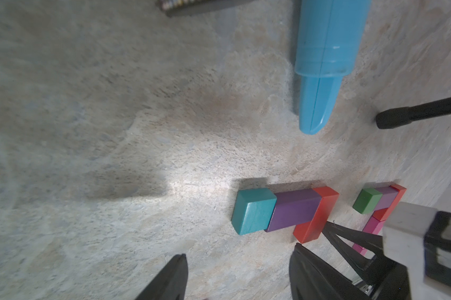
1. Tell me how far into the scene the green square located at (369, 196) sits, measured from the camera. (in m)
0.237 m.
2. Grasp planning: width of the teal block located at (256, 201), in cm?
Best guess: 3.1 cm.
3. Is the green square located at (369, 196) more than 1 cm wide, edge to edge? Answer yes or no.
Yes
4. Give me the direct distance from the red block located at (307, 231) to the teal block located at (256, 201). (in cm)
approx 9.5 cm
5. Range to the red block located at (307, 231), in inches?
7.5 in, roughly.
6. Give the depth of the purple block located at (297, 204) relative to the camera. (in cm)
Looks like 15.7 cm.
